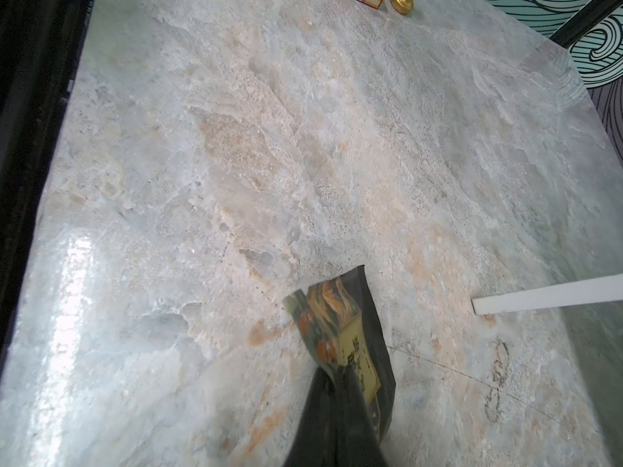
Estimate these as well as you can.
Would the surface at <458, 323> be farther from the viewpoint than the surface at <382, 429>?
yes
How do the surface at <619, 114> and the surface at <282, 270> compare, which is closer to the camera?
the surface at <282, 270>
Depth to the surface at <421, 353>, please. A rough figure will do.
~17 cm
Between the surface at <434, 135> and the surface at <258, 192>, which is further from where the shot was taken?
the surface at <434, 135>
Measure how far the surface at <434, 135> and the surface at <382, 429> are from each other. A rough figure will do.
~23 cm
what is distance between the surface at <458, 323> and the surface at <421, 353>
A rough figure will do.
~4 cm
